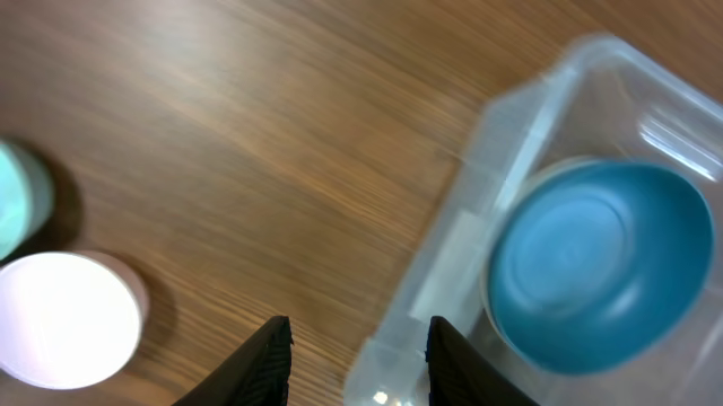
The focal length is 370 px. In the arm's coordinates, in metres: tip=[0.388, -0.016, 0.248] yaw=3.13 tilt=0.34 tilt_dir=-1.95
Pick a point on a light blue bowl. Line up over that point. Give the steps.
Light blue bowl: pixel (26, 184)
Spot straight below the gripper: (327, 199)
Error right in the image: about -0.231 m
Error up in the image: about 0.019 m
Image right, in the arm's axes = (cos(yaw), sin(yaw)) = (cos(3.13), sin(3.13)) = (-1.000, 0.012)
Image up, in the arm's axes = (-sin(yaw), cos(yaw)) = (-0.012, -1.000)
Move = error right * image right + error up * image up = -0.231 * (-1.000, 0.012) + 0.019 * (-0.012, -1.000) = (0.231, -0.022) m
New position = tip + move = (0.388, -0.016) + (0.231, -0.022) = (0.619, -0.038) m
Length of the move = sqrt(0.231^2 + (-0.022)^2) = 0.232 m
Lined up before the move (within 0.02 m)? 0.232 >= 0.02, so no
